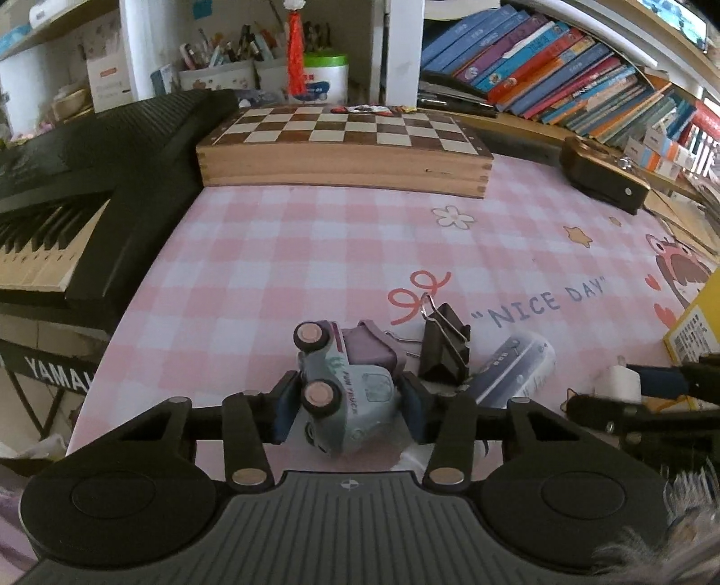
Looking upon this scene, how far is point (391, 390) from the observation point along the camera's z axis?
0.129 meters

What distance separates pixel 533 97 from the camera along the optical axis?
0.405 meters

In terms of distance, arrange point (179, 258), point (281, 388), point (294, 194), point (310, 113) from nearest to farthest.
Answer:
point (281, 388) → point (179, 258) → point (294, 194) → point (310, 113)

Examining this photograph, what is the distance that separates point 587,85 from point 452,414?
1.974 feet

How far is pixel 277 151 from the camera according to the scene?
28.4 cm

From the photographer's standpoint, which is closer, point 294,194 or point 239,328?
point 239,328

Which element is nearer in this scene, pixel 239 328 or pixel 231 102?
pixel 239 328

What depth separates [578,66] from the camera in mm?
347

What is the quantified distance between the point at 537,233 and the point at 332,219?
0.624 feet

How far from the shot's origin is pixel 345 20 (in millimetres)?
461

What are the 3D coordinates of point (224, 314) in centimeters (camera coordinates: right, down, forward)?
(-7.7, 0.9, 20.2)

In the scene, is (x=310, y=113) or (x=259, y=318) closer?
(x=259, y=318)

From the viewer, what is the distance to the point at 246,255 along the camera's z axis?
24.0 centimetres

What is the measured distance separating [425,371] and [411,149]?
0.205 meters

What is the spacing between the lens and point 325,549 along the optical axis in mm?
42

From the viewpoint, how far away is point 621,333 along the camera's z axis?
0.196 m

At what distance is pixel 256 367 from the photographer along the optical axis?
0.178m

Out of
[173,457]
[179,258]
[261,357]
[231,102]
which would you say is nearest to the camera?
[173,457]

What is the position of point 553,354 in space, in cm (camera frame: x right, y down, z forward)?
(10.8, 2.9, 15.2)

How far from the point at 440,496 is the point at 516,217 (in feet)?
0.989

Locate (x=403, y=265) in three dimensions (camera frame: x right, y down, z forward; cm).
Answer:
(4.0, -2.4, 23.6)

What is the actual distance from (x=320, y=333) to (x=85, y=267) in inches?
8.57

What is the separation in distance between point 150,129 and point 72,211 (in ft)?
0.455
